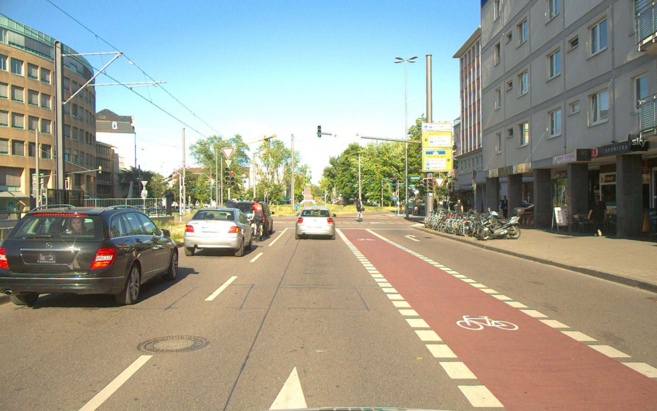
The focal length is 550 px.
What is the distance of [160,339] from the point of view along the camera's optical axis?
6.39m

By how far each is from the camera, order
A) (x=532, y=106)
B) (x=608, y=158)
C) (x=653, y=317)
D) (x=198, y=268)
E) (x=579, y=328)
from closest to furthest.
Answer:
(x=579, y=328), (x=653, y=317), (x=198, y=268), (x=608, y=158), (x=532, y=106)

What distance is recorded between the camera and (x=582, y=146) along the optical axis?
24564 mm

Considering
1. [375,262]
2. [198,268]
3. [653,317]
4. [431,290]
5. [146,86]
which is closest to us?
[653,317]

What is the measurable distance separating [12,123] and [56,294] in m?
77.6

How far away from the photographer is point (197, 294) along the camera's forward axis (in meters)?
9.55

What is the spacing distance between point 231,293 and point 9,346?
13.0 feet

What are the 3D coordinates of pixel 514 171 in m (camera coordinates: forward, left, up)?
(33.41, -10.94, 1.77)

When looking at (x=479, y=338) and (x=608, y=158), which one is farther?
(x=608, y=158)

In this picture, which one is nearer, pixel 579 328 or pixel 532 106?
pixel 579 328

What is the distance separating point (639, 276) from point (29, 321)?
432 inches

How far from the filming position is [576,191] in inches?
1023

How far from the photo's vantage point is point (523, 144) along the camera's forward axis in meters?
32.2

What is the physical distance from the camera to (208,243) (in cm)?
1570

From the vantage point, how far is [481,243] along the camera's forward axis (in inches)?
847

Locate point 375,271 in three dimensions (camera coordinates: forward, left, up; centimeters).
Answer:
(1293, -98, -155)

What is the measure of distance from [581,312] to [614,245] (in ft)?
37.3

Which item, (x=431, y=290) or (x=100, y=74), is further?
(x=100, y=74)

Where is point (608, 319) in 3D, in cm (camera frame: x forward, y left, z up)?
(776, -386, -156)

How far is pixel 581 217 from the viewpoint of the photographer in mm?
25401

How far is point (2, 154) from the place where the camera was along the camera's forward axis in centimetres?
7284

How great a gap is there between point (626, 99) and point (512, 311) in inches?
635

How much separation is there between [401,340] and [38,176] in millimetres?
77681
